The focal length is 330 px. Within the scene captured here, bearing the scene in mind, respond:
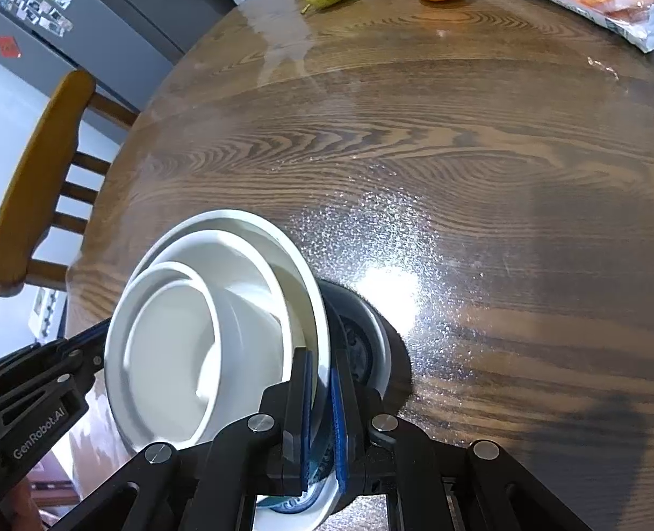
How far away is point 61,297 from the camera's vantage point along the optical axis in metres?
1.166

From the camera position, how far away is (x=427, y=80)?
21.4 cm

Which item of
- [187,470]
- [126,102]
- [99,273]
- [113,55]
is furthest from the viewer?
[126,102]

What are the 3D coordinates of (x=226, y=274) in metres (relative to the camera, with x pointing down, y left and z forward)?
(0.004, 0.046, 0.146)

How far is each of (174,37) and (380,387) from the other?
1267mm

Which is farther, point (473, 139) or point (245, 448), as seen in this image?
point (473, 139)

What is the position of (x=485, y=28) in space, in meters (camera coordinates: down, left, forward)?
(-0.206, -0.139, 0.209)

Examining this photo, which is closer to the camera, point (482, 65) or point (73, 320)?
point (482, 65)

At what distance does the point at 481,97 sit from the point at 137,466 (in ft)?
0.855

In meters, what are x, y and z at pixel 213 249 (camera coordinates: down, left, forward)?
(-0.007, 0.051, 0.144)

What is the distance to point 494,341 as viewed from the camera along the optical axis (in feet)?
0.480

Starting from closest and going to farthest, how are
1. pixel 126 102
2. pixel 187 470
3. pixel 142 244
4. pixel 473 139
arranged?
pixel 187 470
pixel 473 139
pixel 142 244
pixel 126 102

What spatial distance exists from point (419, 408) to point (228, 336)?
0.333 feet

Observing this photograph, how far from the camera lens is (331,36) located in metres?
0.280

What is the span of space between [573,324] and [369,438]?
0.414 feet

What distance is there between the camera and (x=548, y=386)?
127mm

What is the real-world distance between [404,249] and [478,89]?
133mm

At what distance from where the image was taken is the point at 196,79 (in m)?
0.371

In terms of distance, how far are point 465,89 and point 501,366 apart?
185mm

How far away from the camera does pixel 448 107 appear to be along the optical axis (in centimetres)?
19.9

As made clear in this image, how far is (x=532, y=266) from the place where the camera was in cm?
14.9

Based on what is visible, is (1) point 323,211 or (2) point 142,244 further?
(2) point 142,244

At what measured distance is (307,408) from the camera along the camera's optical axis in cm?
8.8
